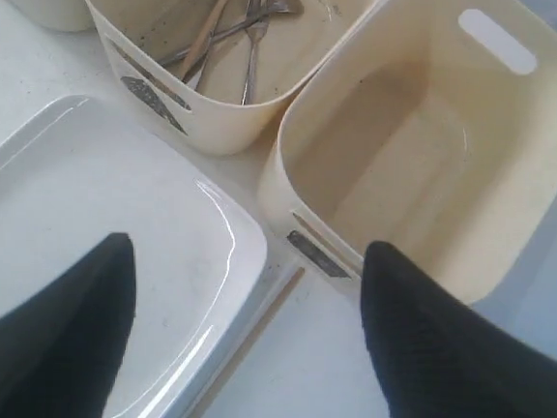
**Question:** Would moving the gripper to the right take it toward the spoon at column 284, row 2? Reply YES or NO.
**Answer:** YES

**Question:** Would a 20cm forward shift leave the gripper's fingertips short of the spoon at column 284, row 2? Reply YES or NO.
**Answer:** YES

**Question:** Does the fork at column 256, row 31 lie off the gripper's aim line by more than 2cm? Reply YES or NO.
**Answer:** YES

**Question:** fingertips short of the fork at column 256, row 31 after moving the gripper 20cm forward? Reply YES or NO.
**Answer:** YES

